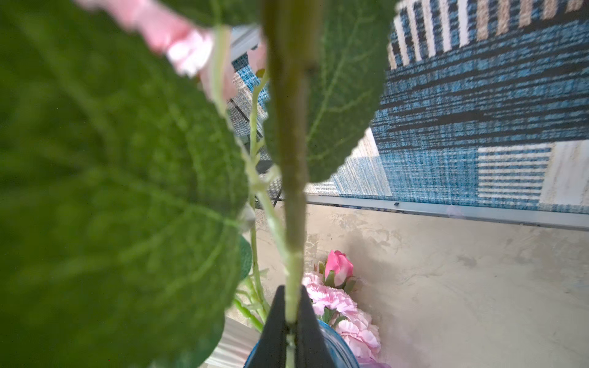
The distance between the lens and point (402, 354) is 11.3 inches.
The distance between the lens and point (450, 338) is 10.7 inches.
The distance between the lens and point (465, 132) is 11.8 inches.
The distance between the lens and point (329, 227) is 19.2 inches.
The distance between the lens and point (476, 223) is 13.4 inches.
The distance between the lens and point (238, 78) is 16.7 inches.
